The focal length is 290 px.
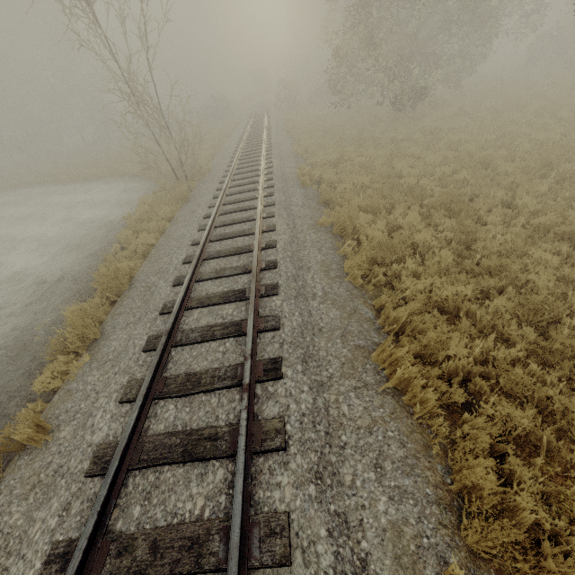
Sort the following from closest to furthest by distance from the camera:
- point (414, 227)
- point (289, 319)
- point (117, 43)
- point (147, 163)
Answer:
1. point (289, 319)
2. point (414, 227)
3. point (147, 163)
4. point (117, 43)

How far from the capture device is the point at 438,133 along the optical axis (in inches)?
550

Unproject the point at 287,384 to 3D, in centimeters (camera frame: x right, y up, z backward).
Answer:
(1, -139, -409)

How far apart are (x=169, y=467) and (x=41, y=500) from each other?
1691 millimetres

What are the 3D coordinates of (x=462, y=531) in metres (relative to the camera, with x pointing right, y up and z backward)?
(1.63, -2.27, -2.68)

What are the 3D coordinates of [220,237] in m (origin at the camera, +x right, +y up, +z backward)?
(-1.94, 1.44, -8.33)

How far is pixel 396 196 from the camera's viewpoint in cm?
934

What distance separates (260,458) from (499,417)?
2.97 metres

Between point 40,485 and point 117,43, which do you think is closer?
point 40,485

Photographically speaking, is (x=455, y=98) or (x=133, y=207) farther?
(x=455, y=98)

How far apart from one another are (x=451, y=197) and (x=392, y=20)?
12.8m

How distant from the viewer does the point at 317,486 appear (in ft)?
10.1

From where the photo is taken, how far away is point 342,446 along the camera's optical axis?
136 inches

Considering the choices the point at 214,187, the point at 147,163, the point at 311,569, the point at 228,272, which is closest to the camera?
the point at 311,569

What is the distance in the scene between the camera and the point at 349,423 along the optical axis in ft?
12.0

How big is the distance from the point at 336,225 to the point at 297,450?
6.06 meters

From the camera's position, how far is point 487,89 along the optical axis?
70.5 feet

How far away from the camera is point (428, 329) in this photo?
4855mm

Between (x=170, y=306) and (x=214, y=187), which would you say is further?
(x=214, y=187)

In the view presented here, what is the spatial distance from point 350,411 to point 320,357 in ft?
3.25

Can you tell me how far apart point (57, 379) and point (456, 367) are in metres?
6.90

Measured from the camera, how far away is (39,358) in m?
6.64

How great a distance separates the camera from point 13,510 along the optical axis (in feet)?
11.6
